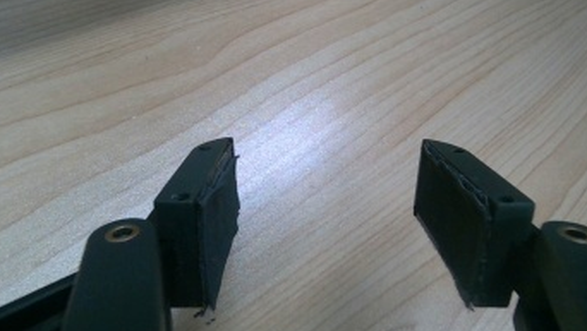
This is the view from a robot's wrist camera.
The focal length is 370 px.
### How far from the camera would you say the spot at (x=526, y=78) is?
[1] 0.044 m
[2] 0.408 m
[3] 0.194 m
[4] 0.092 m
[3] 0.194 m

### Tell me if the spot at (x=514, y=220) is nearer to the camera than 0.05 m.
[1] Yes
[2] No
[2] No

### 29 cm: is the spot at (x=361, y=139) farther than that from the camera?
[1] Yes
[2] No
[2] No

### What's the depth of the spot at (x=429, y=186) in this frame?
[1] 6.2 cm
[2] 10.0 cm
[2] 10.0 cm

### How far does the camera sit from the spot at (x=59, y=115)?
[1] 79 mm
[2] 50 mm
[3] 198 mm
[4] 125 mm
[4] 125 mm

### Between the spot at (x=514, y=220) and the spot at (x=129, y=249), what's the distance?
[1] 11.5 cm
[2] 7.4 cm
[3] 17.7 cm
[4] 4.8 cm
[2] 7.4 cm

